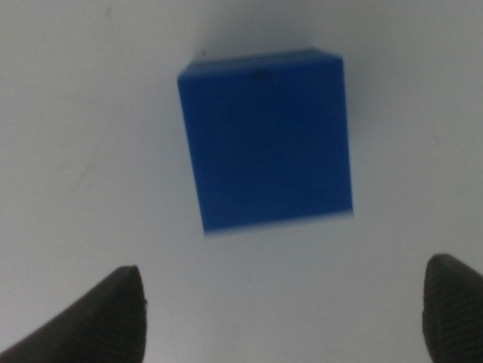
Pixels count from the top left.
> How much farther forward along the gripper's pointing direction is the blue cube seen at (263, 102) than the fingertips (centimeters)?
3.2
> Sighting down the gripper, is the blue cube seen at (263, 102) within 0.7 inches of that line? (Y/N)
N.
